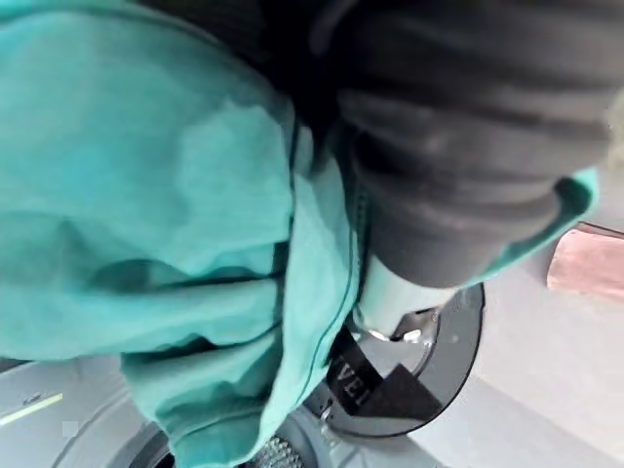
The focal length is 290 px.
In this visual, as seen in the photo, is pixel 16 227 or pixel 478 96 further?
pixel 16 227

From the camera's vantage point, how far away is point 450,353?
378mm

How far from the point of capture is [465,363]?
372 millimetres

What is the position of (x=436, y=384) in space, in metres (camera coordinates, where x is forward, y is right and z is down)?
(0.385, 0.152, 0.185)

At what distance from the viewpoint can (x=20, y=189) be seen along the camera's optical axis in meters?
0.07

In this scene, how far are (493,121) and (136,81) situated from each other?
0.216ft

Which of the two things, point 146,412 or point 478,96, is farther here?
point 146,412

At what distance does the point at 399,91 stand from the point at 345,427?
500mm

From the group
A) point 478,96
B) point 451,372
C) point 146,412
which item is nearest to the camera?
point 478,96

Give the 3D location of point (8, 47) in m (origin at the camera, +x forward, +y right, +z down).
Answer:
(0.045, -0.049, -0.031)

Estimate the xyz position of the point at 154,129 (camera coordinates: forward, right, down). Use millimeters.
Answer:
(60, -33, -23)

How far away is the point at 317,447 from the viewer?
470 millimetres

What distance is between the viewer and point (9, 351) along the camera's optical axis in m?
0.08

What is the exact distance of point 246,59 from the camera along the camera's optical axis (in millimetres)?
63

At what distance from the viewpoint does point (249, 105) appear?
62mm

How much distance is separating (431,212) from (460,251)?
1.3cm

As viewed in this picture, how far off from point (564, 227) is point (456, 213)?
29 millimetres

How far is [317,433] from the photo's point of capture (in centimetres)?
47.4

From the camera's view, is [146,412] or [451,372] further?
[451,372]

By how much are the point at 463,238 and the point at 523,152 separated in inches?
0.78

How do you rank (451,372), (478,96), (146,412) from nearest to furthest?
(478,96)
(146,412)
(451,372)

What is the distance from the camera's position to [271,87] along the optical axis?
0.213ft

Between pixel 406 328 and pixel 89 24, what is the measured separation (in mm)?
116
